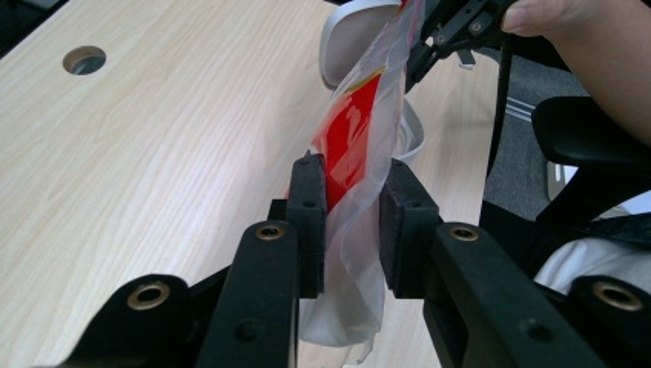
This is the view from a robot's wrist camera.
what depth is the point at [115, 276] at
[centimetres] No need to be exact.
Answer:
Somewhere near 30cm.
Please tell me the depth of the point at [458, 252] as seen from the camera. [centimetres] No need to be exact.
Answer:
It's roughly 7cm from the lens.
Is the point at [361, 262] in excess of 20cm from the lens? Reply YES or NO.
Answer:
NO
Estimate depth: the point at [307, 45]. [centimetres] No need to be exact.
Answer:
I'd estimate 46cm.
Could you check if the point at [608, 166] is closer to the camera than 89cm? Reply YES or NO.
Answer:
YES
